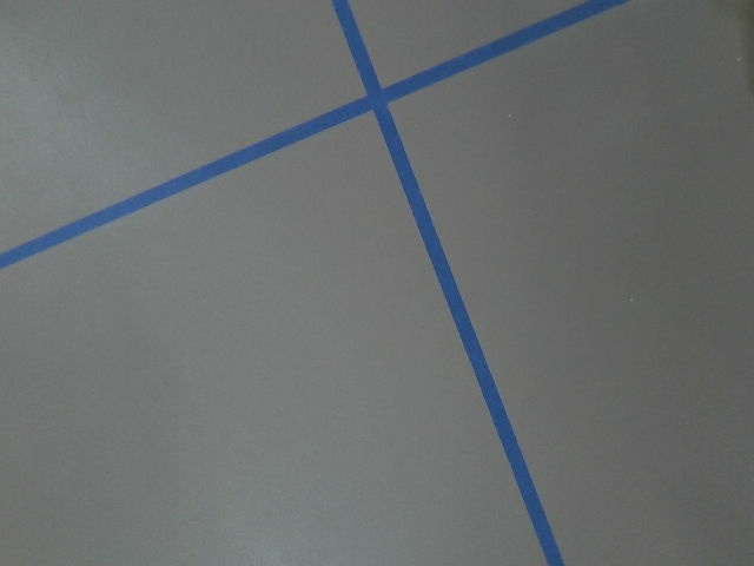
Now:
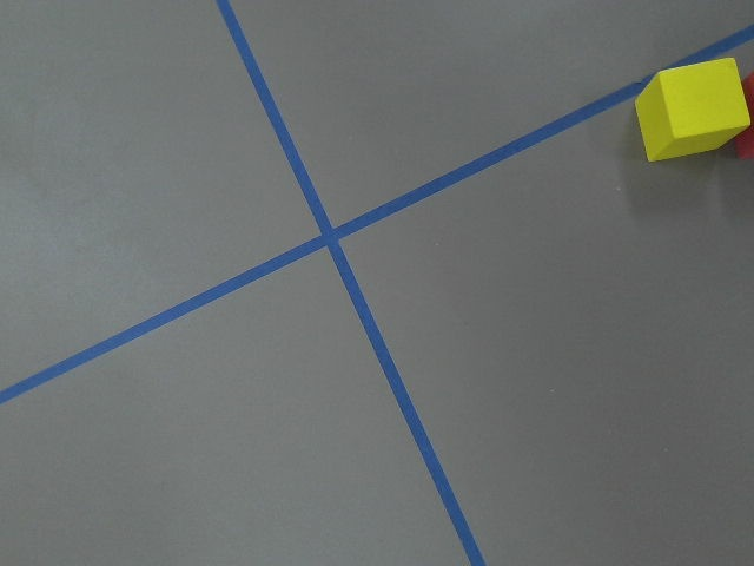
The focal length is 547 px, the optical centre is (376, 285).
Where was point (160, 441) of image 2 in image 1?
[164, 333]
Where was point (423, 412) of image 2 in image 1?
[477, 315]
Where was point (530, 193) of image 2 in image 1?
[630, 58]
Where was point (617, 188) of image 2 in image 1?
[738, 58]
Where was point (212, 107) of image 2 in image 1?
out of view
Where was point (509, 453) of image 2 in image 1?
[573, 367]
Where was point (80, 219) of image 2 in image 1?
[67, 60]
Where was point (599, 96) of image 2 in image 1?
out of view
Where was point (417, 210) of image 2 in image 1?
[488, 71]
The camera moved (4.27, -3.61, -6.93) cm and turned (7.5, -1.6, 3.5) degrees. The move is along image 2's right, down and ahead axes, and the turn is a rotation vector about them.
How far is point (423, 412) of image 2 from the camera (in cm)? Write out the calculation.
In image 1: (477, 315)
Lens distortion: small
Corrected for the turn = (477, 315) rotated by (-7.5, 1.6, -3.5) degrees = (498, 381)
Parallax in x = 498 − 423 = 75 px
Pixels from centre = 498 − 376 = 122 px
Depth = (focal length × move right − pixels from centre × move ahead) / parallax = (547 × 4.27 − 122 × (-6.93)) / 75 = (2335.69 − (-845.46)) / 75 = 3181.15 / 75 = 42.4 cm
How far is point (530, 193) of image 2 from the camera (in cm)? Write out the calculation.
In image 1: (630, 58)
Lens distortion: small
Corrected for the turn = (630, 58) rotated by (-7.5, 1.6, -3.5) degrees = (625, 121)
Parallax in x = 625 − 530 = 95 px
Pixels from centre = 625 − 376 = 249 px
Depth = (focal length × move right − pixels from centre × move ahead) / parallax = (547 × 4.27 − 249 × (-6.93)) / 95 = (2335.69 − (-1725.57)) / 95 = 4061.26 / 95 = 42.8 cm
